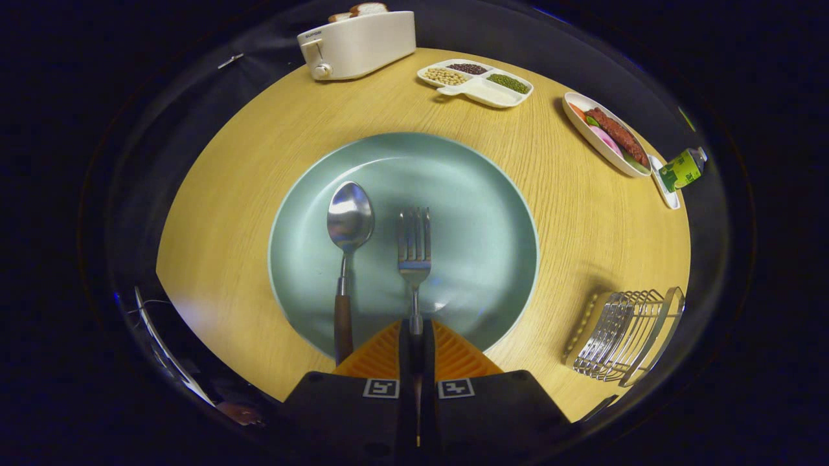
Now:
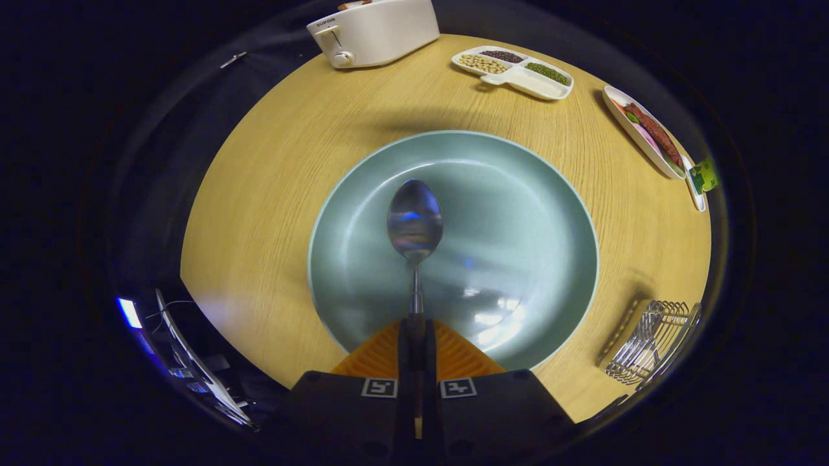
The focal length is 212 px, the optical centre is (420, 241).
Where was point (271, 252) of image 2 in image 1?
[238, 245]
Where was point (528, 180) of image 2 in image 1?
[469, 179]
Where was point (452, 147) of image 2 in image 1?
[399, 151]
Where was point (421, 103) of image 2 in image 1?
[382, 114]
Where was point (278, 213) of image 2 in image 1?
[248, 210]
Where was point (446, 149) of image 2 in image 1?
[394, 152]
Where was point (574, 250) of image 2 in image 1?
[515, 242]
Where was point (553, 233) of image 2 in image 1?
[493, 227]
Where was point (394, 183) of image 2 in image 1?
[346, 183]
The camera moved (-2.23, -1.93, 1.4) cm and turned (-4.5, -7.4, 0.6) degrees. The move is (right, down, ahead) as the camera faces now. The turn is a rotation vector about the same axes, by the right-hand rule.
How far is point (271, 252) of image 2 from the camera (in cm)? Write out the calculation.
Same point in image 1: (238, 245)
Lens distortion: too large to triangulate
Depth by eye ≈ 17.7 cm
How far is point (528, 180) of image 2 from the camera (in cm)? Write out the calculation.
Same point in image 1: (469, 179)
Lens distortion: too large to triangulate
Depth by eye ≈ 14.2 cm
